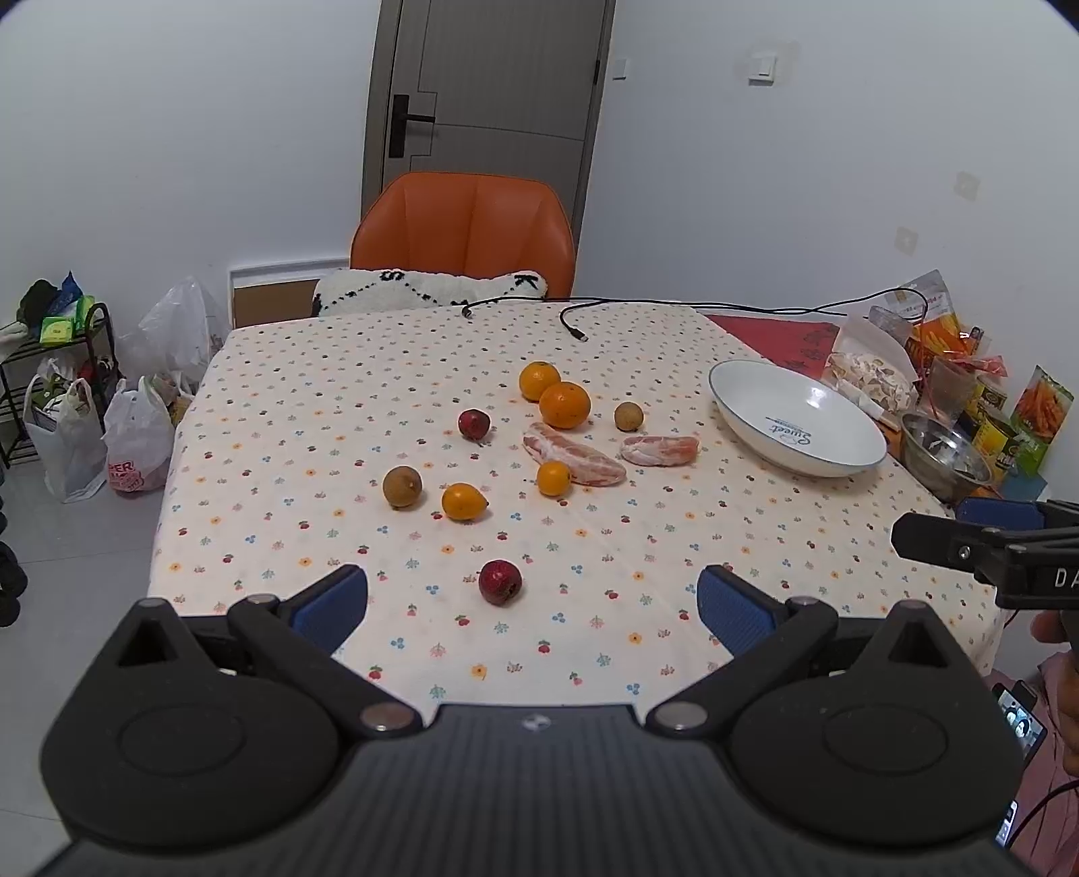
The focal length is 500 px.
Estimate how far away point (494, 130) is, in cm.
159.0
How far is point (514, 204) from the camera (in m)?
1.012
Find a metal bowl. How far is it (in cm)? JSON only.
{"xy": [957, 458], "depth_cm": 46.6}
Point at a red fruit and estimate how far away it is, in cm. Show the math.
Position in the image: (500, 579)
Endpoints: (483, 596), (514, 565)
Span in the image = √((514 - 483)² + (596 - 565)²) = 44 px
Physical span ≈ 2.4 cm
Depth = focal length · physical span / span in the image = 500 · 2.4 / 44 = 27.3 cm
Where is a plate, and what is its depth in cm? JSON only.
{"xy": [800, 424], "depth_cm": 50.8}
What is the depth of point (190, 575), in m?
0.250
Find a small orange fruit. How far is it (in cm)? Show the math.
Position in the image: (564, 403)
Endpoints: (539, 405), (590, 405)
Span in the image = 590 - 539 = 51 px
Physical span ≈ 4.4 cm
Depth = focal length · physical span / span in the image = 500 · 4.4 / 51 = 43.1 cm
